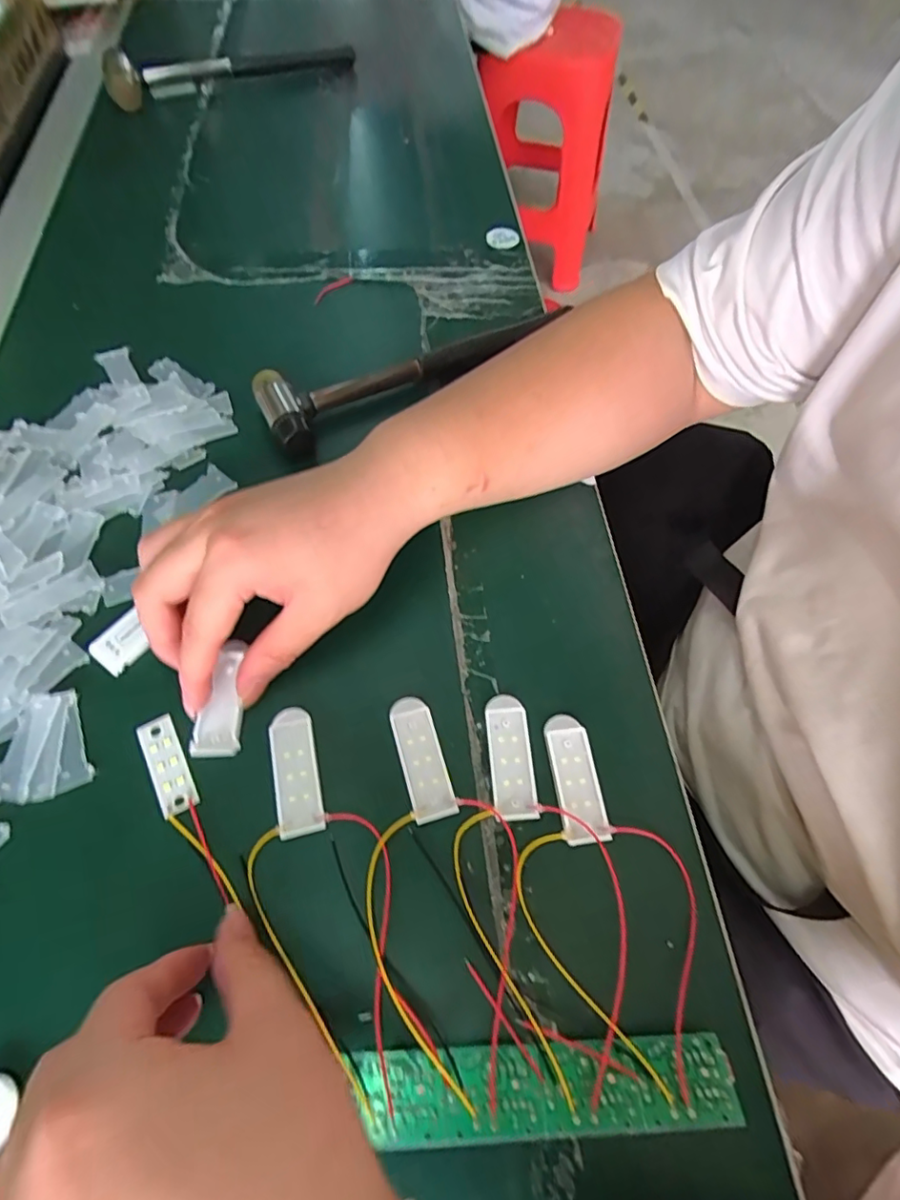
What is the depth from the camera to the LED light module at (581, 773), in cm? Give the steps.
Edges: (563, 714), (589, 844)
True size parallel to the image plane ≈ 6.3 cm
Size in pixels = √((589 − 563)² + (844 − 714)²) = 133 px
Focal length ≈ 550 px
Depth = focal length × true size / size in pixels = 550 × 6.3 / 133 = 26.1 cm
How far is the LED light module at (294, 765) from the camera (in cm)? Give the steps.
Edges: (286, 709), (303, 836)
True size parallel to the image plane ≈ 6.0 cm
Size in pixels = √((303 − 286)² + (836 − 709)²) = 128 px
Depth = focal length × true size / size in pixels = 550 × 6.0 / 128 = 25.8 cm
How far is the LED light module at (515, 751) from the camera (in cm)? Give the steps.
Edges: (502, 695), (518, 821)
True size parallel to the image plane ≈ 6.1 cm
Size in pixels = √((518 − 502)² + (821 − 695)²) = 127 px
Depth = focal length × true size / size in pixels = 550 × 6.1 / 127 = 26.4 cm
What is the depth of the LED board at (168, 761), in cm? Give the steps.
Edges: (152, 720), (183, 813)
True size parallel to the image plane ≈ 4.6 cm
Size in pixels = √((183 − 152)² + (813 − 720)²) = 98 px
Depth = focal length × true size / size in pixels = 550 × 4.6 / 98 = 25.8 cm
